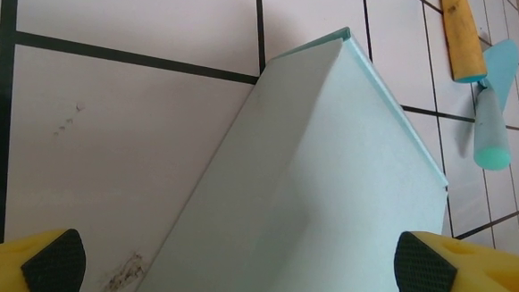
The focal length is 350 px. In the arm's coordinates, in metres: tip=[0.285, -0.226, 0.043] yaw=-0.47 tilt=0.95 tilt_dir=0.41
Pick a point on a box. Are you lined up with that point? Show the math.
Box: pixel (307, 198)
Where the gripper would land if lowered vertically: (238, 247)
Error right in the image ≈ 0.021 m
Error up in the image ≈ 0.013 m
Image right, in the arm's axes = (cos(yaw), sin(yaw)) = (cos(-0.47), sin(-0.47)) = (0.892, -0.453)
Image up, in the arm's axes = (-sin(yaw), cos(yaw)) = (0.453, 0.892)
Move = error right × image right + error up × image up = 0.021 × (0.892, -0.453) + 0.013 × (0.453, 0.892) = (0.025, 0.002) m
New position = tip + move = (0.285, -0.226) + (0.025, 0.002) = (0.310, -0.224) m
Distance to move = √(0.025² + 0.002²) = 0.025 m
Lined up (within 0.02 m)? 0.025 ≥ 0.02, so no
